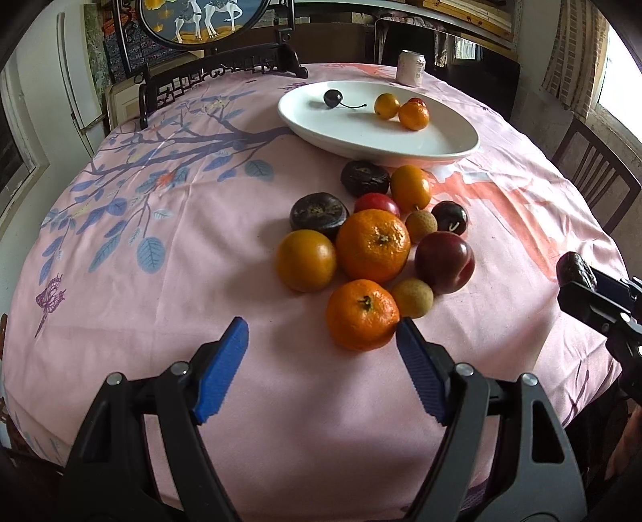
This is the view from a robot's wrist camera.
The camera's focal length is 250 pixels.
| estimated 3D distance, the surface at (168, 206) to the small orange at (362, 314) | 198 mm |
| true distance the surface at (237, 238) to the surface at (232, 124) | 220 mm |
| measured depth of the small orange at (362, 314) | 114 mm |
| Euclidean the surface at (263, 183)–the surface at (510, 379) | 245 mm |
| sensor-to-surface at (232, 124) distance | 296 mm |
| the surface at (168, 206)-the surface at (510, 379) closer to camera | the surface at (510, 379) |
